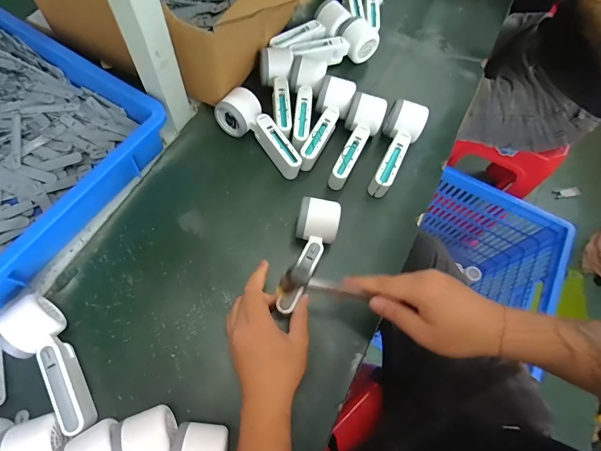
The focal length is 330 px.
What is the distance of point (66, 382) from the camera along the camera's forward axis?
0.337m

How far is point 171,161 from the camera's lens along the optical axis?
508 mm

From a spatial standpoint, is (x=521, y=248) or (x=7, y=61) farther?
(x=521, y=248)

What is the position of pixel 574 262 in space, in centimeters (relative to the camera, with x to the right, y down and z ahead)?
(114.0, 16.1, 146.4)

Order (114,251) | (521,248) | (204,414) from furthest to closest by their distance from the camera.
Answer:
1. (521,248)
2. (114,251)
3. (204,414)

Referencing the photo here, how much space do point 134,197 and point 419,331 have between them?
423mm

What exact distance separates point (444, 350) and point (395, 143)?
0.313m

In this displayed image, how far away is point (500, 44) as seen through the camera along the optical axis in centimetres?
98.2

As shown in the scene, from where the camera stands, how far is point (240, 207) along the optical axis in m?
0.497

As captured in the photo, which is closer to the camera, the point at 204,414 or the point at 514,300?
the point at 204,414

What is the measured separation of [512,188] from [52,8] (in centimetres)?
126.8

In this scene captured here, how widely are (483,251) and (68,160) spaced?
49.78 inches

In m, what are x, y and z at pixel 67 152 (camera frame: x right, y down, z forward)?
(-0.348, -0.109, 0.468)

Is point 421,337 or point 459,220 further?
point 459,220

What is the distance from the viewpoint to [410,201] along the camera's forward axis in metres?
0.527

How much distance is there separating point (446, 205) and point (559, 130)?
33.7 centimetres

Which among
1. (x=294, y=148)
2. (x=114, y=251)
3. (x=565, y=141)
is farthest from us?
(x=565, y=141)

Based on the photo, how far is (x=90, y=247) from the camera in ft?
1.438

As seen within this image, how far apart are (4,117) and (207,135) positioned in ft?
1.011

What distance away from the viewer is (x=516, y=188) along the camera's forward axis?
3.698 ft

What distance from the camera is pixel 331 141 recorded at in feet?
1.857

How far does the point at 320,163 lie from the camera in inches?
21.53

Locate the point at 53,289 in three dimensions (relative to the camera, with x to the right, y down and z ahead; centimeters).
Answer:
(-33.6, 8.6, 41.2)
